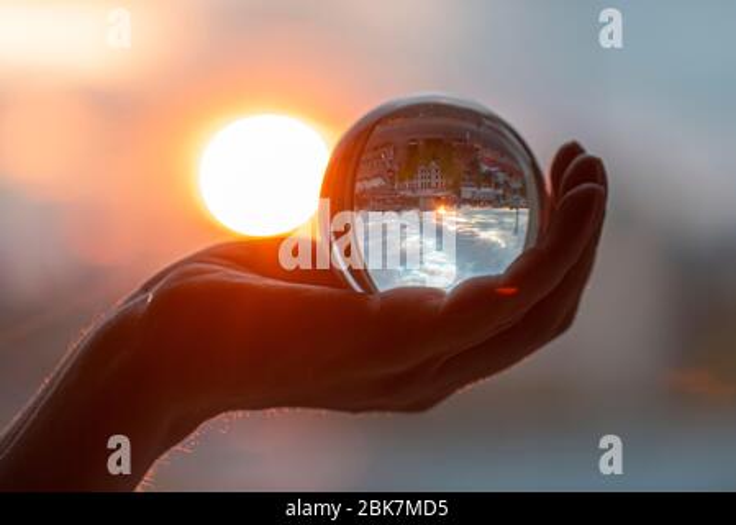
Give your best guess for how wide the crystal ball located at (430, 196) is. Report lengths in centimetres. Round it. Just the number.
8
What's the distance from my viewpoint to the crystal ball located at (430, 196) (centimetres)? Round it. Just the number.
41
